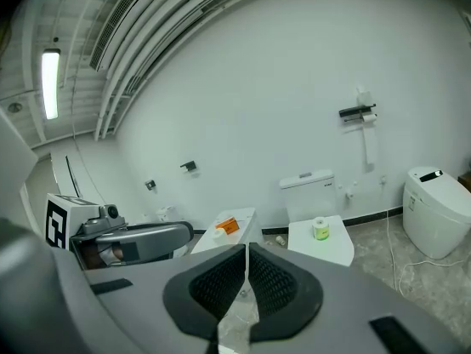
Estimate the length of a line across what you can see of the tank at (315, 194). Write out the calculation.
Real size: about 34.8 cm
Endpoints: (284, 200), (335, 191)
Apparent size = sqrt((335 - 284)^2 + (200 - 191)^2) = 52 px
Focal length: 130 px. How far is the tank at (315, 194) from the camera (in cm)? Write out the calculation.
Distance = focal length * real size / apparent size = 130 * 34.8 / 52 = 87.0 cm
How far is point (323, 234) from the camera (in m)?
0.63
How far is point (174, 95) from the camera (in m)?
1.27
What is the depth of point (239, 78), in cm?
100.5
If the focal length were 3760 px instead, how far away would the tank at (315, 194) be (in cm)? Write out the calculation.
Distance = focal length * real size / apparent size = 3760 * 34.8 / 52 = 2516.3 cm
